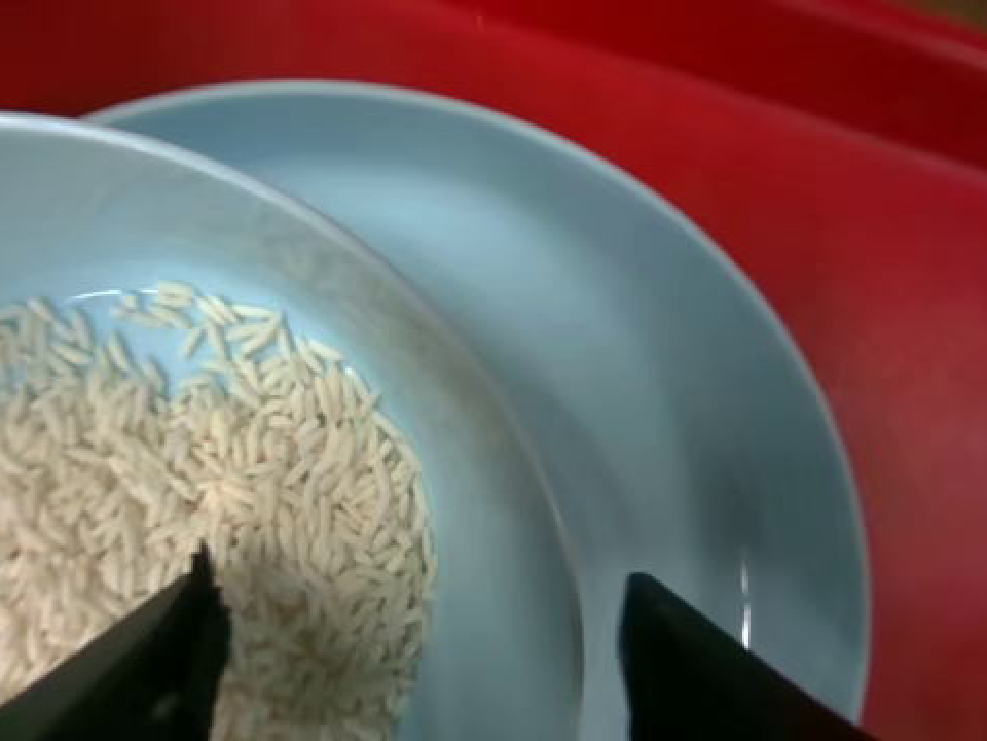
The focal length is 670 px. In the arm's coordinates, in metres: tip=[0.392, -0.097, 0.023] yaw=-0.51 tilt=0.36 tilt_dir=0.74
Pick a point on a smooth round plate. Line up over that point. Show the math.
Smooth round plate: at (630, 338)
Where the gripper would land: (403, 560)
Gap right in the image ≈ 0.042 m
Gap up in the image ≈ 0.037 m
Image right, in the arm's axes = (cos(yaw), sin(yaw)) = (cos(-0.51), sin(-0.51)) = (0.873, -0.488)
Image up, in the arm's axes = (-sin(yaw), cos(yaw)) = (0.488, 0.873)
Move = gap right × image right + gap up × image up = 0.042 × (0.873, -0.488) + 0.037 × (0.488, 0.873) = (0.055, 0.012) m
Goal = tip + move = (0.392, -0.097) + (0.055, 0.012) = (0.447, -0.085) m
Distance to move = √(0.055² + 0.012²) = 0.056 m
Already lined up (within 0.02 m)? 0.056 ≥ 0.02, so no
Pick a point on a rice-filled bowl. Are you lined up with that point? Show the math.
Rice-filled bowl: at (103, 363)
Where the gripper would land: (403, 560)
Gap right in the image ≈ -0.048 m
Gap up in the image ≈ 0.033 m
Image right, in the arm's axes = (cos(yaw), sin(yaw)) = (cos(-0.51), sin(-0.51)) = (0.873, -0.488)
Image up, in the arm's axes = (-sin(yaw), cos(yaw)) = (0.488, 0.873)
Move = gap right × image right + gap up × image up = -0.048 × (0.873, -0.488) + 0.033 × (0.488, 0.873) = (-0.026, 0.052) m
Goal = tip + move = (0.392, -0.097) + (-0.026, 0.052) = (0.366, -0.045) m
Distance to move = √((-0.026)² + 0.052²) = 0.058 m
Lined up (within 0.02 m)? 0.058 ≥ 0.02, so no
